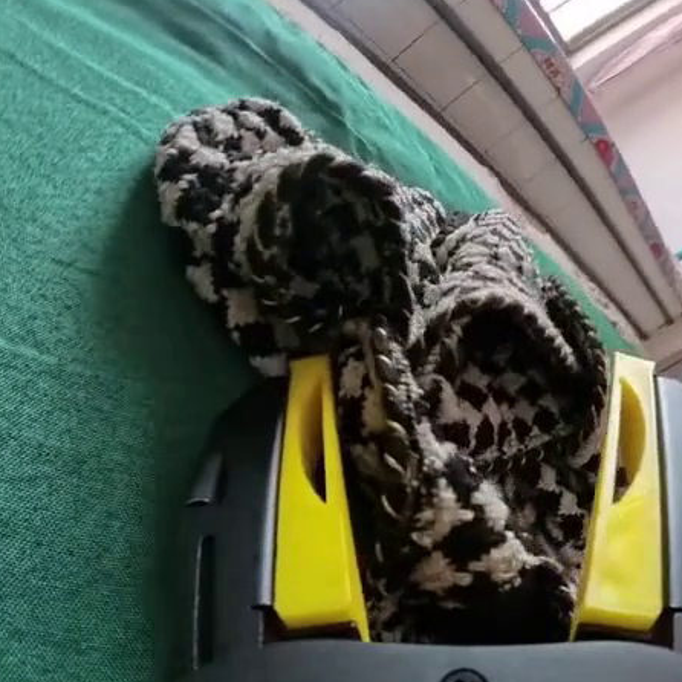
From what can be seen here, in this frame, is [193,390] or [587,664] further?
[193,390]

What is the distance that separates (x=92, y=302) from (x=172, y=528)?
92 mm

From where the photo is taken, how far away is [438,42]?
3.647 ft

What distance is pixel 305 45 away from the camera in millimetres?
434

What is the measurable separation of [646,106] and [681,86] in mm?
380

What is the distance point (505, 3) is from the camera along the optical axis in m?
0.995

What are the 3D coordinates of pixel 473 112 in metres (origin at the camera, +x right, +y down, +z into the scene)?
(0.400, -0.782, 1.304)

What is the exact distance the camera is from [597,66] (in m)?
2.713

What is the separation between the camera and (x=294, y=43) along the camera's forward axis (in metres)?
0.419

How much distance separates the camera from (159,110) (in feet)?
0.839

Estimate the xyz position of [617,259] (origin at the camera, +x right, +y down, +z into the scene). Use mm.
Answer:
(1412, -458, 1916)

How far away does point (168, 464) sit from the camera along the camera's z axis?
154 mm

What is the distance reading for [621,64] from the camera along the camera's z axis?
2.589 m

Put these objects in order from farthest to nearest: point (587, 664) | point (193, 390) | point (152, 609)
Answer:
point (193, 390)
point (152, 609)
point (587, 664)

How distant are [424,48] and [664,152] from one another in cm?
278.1

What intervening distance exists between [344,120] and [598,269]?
6.705ft

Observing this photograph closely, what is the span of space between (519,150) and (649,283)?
1.377 metres

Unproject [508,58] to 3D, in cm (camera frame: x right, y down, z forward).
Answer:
(46.6, -91.4, 114.2)

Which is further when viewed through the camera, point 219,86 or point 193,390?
point 219,86

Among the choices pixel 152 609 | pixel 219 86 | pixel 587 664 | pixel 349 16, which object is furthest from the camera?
pixel 349 16

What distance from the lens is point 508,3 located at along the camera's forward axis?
99.4 cm

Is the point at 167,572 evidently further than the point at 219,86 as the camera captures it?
No

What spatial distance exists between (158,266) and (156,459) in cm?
9.0
